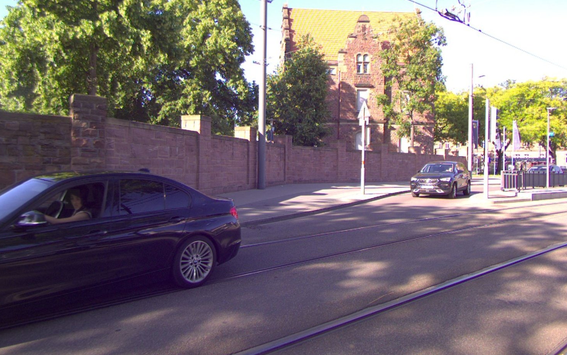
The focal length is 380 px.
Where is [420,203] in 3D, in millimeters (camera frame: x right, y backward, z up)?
(4903, -13943, -871)

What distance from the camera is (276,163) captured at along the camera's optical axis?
20.3m

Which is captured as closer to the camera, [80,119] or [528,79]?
[80,119]

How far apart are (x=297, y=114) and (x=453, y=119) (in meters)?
42.5

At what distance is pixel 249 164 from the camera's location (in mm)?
16811

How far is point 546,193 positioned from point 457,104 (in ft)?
156

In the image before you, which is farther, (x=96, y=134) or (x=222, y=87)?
(x=222, y=87)

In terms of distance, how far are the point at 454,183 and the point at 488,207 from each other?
3717 millimetres

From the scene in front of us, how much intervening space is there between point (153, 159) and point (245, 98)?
2464cm

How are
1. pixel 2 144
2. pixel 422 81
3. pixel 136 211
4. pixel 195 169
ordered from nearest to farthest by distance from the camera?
1. pixel 136 211
2. pixel 2 144
3. pixel 195 169
4. pixel 422 81

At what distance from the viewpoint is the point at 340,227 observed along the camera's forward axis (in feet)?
28.9

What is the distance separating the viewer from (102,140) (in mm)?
8892

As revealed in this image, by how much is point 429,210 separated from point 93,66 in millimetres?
15970

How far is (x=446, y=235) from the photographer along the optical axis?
8.05 metres

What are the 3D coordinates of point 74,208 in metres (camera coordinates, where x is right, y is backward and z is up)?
(-2.15, -3.80, -0.30)

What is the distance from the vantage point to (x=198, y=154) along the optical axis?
12783 millimetres

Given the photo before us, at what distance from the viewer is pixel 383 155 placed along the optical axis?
2804 cm

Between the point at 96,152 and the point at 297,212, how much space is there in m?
5.52

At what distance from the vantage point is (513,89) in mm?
50263

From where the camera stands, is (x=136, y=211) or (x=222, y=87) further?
(x=222, y=87)

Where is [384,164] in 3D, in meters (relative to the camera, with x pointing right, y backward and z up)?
(7.44, -28.29, 0.95)

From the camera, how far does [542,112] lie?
47.6 metres

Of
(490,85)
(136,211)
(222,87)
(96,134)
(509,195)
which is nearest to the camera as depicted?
(136,211)
